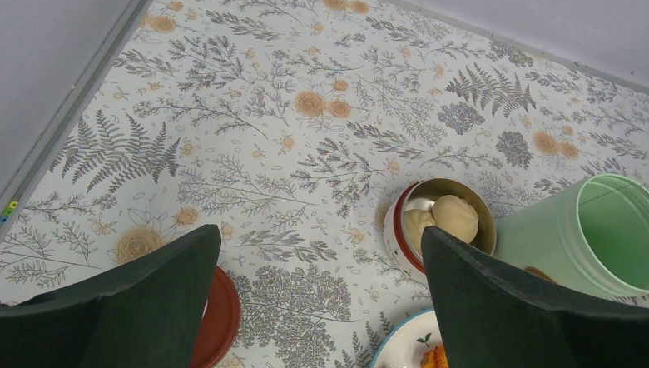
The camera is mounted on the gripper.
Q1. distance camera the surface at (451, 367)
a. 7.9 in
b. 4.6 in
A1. b

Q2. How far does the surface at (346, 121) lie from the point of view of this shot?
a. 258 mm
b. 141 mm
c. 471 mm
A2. c

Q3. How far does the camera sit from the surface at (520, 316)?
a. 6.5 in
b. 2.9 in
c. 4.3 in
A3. b

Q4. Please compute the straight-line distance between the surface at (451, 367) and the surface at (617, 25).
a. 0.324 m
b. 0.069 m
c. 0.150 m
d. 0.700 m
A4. d

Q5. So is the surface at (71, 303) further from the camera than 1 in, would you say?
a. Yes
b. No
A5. a

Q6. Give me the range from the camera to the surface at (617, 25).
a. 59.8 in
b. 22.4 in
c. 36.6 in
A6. b

